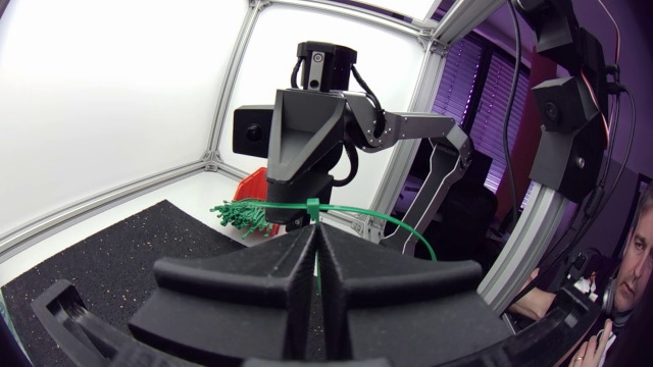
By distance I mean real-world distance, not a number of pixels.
Prompt: Give me the direct distance from the spot at pixel (198, 178) to the spot at pixel (191, 65).
Response: Roughly 42.3 cm.

Prompt: What distance is there between the spot at pixel (470, 136) and the spot at pixel (253, 162)?
Response: Roughly 243.0 cm.

Prompt: What's the depth to the spot at pixel (191, 65)?
Response: Roughly 64.5 cm.

